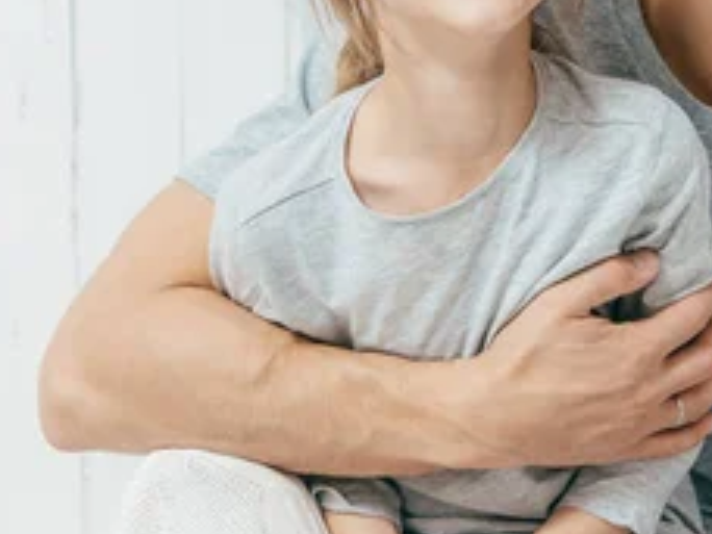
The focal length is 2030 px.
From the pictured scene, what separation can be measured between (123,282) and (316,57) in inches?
10.4

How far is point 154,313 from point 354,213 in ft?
0.69

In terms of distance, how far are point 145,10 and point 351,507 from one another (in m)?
0.77

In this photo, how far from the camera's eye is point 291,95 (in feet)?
6.00

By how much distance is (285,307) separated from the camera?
1681mm

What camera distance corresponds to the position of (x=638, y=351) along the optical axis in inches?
62.6

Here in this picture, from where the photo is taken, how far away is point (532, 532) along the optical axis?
1703mm

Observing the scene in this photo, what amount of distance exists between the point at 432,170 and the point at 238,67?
26.9 inches

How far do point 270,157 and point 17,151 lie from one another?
0.71 meters

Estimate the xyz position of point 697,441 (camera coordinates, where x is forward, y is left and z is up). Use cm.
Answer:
(166, -28, -14)

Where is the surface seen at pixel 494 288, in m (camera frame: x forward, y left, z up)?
(1.63, -0.11, -0.02)

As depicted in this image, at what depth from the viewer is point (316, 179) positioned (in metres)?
1.63

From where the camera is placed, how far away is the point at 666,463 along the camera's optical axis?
166 cm

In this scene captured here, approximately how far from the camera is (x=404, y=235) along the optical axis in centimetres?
161

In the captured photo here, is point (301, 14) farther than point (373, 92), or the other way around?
point (301, 14)

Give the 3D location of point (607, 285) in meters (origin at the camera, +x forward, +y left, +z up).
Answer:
(1.58, -0.20, -0.02)

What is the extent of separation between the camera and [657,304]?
1635mm

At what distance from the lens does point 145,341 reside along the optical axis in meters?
1.71

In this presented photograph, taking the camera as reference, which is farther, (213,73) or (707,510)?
(213,73)

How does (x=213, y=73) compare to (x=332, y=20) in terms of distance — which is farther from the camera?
(x=213, y=73)

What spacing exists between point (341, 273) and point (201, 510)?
215 mm
